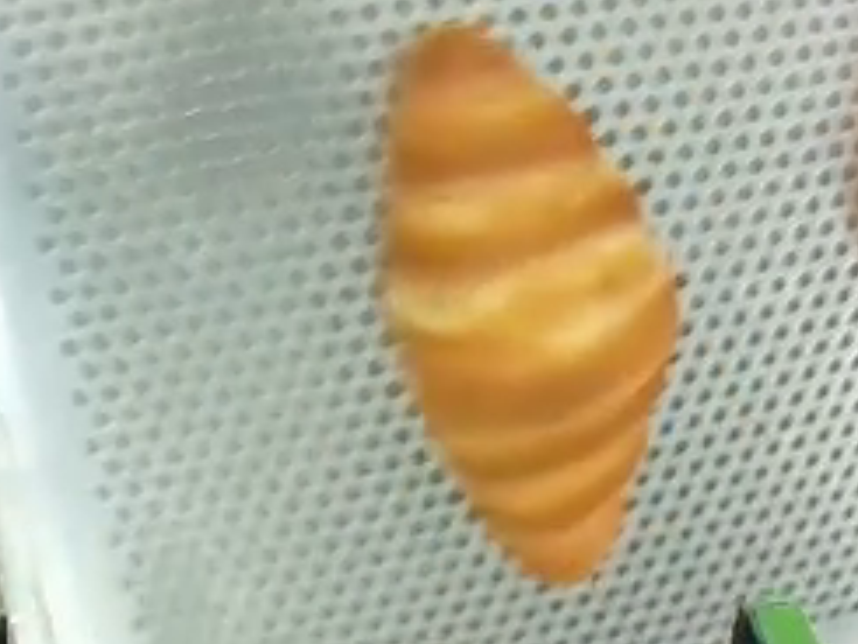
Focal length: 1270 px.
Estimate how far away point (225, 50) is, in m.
0.30
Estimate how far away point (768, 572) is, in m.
0.36
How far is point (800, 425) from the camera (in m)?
0.35
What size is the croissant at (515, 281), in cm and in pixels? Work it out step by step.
True size ≈ 12.5 cm
Opposite edges: (403, 58), (626, 502)
Size in the image = √((626 − 403)² + (502 − 58)²) = 497 px
